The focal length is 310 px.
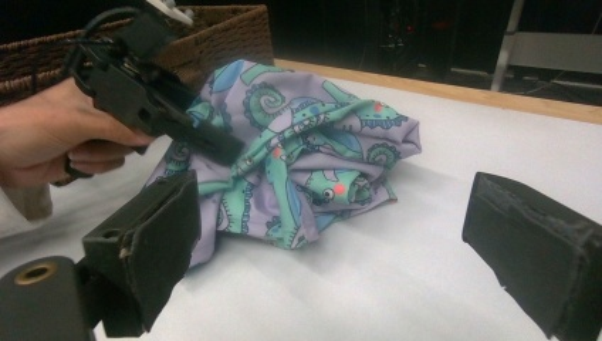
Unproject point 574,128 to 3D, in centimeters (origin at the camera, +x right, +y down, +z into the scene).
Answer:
(29.7, -4.5, 33.2)

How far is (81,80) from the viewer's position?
8.82 inches

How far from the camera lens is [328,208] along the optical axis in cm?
25.3

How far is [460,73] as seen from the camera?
6.134 ft

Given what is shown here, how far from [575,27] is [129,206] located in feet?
6.353

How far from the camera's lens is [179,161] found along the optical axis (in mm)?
256

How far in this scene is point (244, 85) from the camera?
241 mm

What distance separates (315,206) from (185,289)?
116 mm

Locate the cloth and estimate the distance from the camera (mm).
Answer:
(313, 142), 242 mm

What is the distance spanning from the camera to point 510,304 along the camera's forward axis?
187 mm

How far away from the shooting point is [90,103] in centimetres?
23.1

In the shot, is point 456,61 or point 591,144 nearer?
point 591,144

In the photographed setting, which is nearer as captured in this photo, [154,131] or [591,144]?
[154,131]

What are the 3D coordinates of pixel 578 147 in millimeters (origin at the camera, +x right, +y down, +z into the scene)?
(277, -23, 305)

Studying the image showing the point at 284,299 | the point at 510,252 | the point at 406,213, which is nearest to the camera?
the point at 510,252

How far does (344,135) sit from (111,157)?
193mm

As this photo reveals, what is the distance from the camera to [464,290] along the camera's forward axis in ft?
0.640

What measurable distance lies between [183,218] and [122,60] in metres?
0.212
